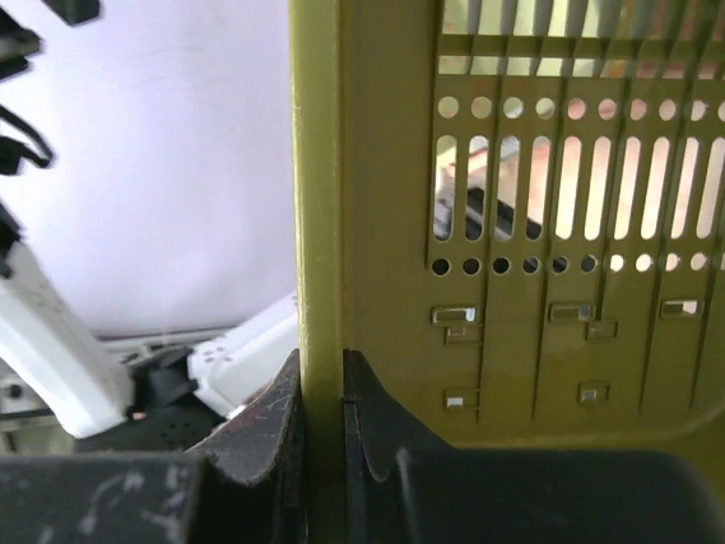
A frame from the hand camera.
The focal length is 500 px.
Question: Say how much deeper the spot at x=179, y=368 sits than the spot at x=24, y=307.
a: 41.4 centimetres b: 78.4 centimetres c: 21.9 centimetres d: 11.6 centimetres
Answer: d

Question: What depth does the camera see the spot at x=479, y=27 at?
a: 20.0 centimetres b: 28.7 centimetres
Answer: a

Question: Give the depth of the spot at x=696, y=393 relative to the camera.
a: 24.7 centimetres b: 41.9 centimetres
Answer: a

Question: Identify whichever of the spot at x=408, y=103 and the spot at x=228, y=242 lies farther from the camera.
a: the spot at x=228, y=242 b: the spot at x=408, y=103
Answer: a

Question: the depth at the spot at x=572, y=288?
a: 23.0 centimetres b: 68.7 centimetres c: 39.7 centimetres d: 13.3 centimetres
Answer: a

